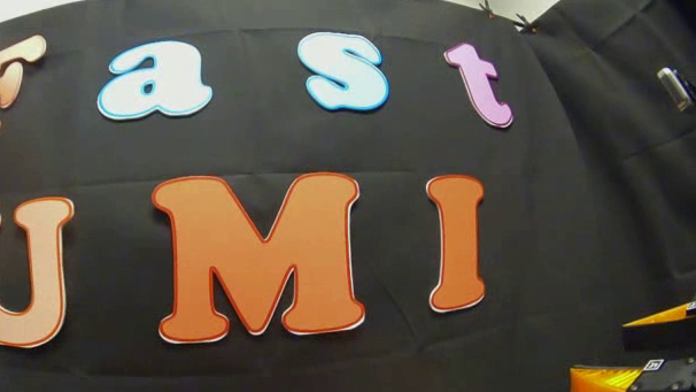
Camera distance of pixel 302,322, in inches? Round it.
~26 inches
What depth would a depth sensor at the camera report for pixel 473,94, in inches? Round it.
~37 inches
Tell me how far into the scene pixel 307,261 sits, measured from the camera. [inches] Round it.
~27 inches
